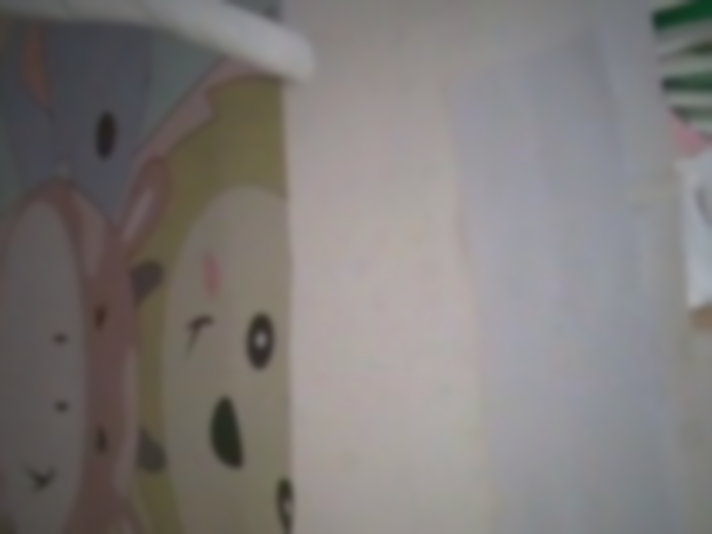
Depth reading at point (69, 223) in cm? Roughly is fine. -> The camera is separated from point (69, 223) by 14 centimetres.
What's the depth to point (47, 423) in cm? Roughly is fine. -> Point (47, 423) sits 14 centimetres from the camera.
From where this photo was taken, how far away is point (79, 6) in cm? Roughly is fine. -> The distance from the camera to point (79, 6) is 11 centimetres.
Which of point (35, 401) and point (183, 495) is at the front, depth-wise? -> For point (35, 401) versus point (183, 495), closer to the camera is point (183, 495).
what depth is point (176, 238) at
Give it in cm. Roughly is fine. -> From the lens, point (176, 238) is about 12 centimetres away.
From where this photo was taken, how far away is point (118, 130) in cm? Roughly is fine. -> Looking through the camera, point (118, 130) is about 13 centimetres away.
